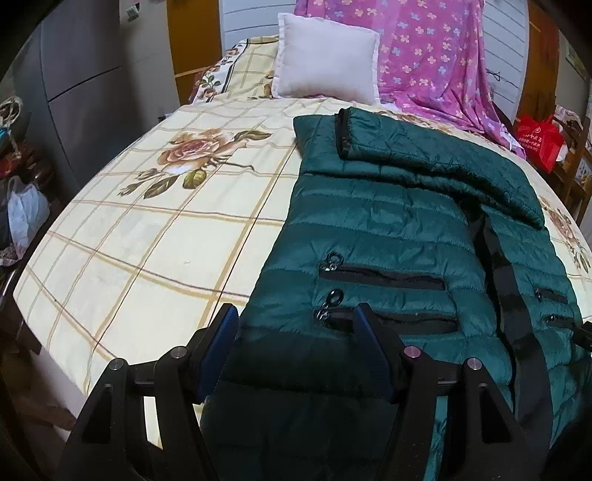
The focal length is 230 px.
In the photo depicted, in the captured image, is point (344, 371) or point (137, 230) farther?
point (137, 230)

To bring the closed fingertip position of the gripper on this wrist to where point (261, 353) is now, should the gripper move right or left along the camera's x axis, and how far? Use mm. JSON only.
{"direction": "left", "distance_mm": 22}

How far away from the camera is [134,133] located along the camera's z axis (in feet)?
3.75

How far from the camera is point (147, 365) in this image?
6.8 cm

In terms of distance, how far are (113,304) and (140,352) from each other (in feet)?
0.23

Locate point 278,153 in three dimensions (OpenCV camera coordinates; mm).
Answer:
(-30, -160, 359)

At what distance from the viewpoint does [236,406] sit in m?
0.11

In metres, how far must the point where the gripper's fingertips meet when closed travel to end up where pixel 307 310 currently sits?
0.03

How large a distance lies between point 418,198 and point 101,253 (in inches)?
16.13

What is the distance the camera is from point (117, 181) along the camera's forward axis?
345 millimetres

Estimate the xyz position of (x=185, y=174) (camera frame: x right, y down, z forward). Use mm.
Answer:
(-182, -123, 331)

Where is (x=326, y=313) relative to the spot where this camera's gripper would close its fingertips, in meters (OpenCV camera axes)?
(0.022, 0.010, 0.022)

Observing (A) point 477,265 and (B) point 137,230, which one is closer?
(A) point 477,265

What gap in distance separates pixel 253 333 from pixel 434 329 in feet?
0.42

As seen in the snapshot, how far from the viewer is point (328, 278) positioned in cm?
17.2

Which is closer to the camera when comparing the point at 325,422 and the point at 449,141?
the point at 325,422

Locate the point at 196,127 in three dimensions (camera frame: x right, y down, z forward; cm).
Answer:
(-25.3, -30.7, 47.7)

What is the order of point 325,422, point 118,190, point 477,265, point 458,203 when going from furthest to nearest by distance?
point 118,190
point 458,203
point 477,265
point 325,422

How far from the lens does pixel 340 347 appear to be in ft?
0.44

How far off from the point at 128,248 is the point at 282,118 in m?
0.43

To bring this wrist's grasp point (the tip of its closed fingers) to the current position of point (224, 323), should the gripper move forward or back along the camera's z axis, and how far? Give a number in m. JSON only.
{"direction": "back", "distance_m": 0.032}

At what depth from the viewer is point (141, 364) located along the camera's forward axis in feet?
0.22

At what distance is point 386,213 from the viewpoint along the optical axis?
214 mm

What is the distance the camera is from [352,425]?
0.322 ft

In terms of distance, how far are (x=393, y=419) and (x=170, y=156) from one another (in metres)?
0.52

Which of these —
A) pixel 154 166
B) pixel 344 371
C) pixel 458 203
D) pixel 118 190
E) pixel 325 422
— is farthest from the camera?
pixel 154 166

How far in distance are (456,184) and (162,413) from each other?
0.34 m
